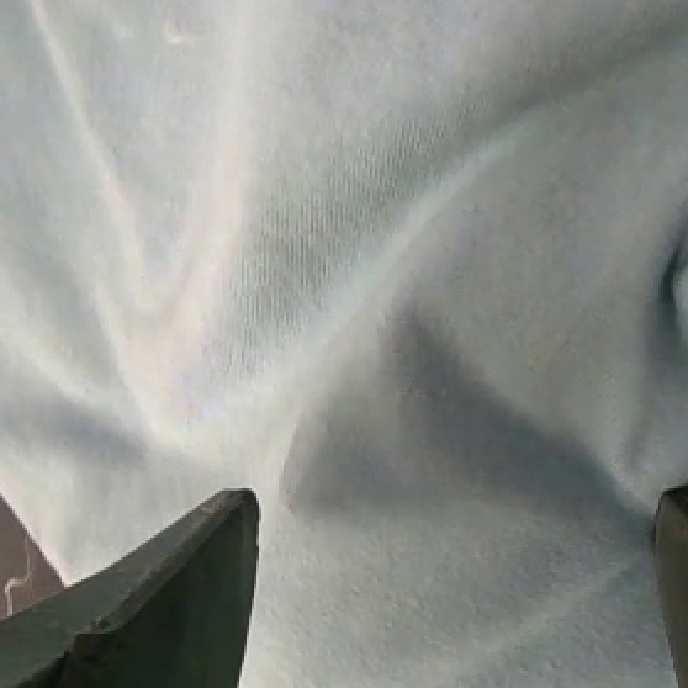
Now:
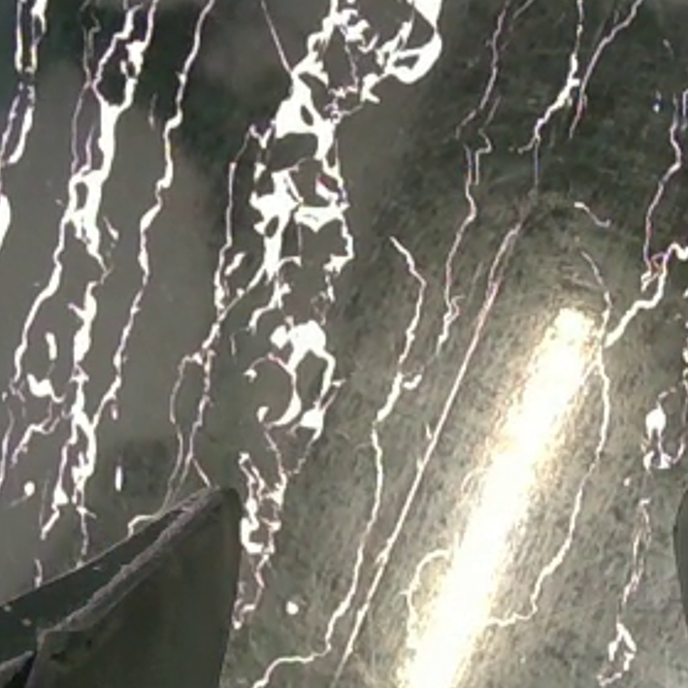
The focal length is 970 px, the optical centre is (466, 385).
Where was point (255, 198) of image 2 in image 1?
hidden
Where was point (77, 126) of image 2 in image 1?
out of view
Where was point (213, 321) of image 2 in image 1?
hidden
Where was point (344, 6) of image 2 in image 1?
out of view
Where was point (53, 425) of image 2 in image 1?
out of view
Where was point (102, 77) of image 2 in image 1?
out of view
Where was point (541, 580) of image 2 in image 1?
out of view
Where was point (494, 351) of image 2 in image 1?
hidden
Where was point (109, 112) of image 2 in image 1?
out of view
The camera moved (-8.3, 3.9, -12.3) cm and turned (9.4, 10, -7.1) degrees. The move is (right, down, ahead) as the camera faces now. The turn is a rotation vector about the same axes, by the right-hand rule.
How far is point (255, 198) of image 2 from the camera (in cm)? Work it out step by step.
In image 1: hidden, so can't triangulate
Estimated depth ≈ 36.8 cm
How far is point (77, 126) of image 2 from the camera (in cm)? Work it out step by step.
In image 1: out of view, so can't triangulate
Estimated depth ≈ 41.1 cm
